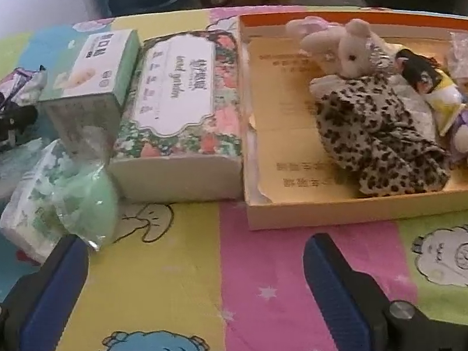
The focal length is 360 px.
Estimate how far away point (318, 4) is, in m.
0.968
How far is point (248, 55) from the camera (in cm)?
35.9
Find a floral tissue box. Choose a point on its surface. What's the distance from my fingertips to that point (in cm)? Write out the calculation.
Where the fingertips would meet: at (200, 239), depth ≈ 12.9 cm
Floral tissue box: at (178, 147), depth ≈ 22.0 cm
Forward = object depth − fingertip depth = 22.0 − 12.9 = 9.1 cm
Right of the fingertips ≈ -1.3 cm
Down from the fingertips ≈ -3.2 cm
Distance = √(forward² + right² + down²) = √(9.1² + (-1.3)² + (-3.2)²) = 9.7 cm
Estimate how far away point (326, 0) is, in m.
0.981
